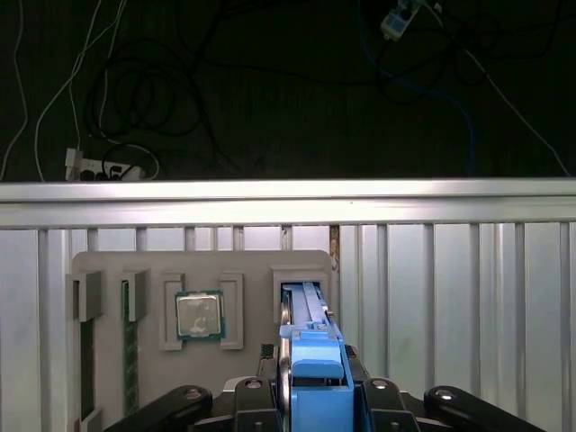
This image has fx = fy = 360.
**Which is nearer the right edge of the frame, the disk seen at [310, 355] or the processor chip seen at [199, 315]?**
The disk.

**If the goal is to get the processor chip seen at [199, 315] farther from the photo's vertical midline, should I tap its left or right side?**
Right.

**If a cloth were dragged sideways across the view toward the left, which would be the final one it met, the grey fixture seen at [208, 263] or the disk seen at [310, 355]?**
The grey fixture.

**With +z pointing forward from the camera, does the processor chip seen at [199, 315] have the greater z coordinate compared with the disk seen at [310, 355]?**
Yes.

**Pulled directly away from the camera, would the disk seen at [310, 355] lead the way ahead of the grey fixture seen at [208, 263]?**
No.

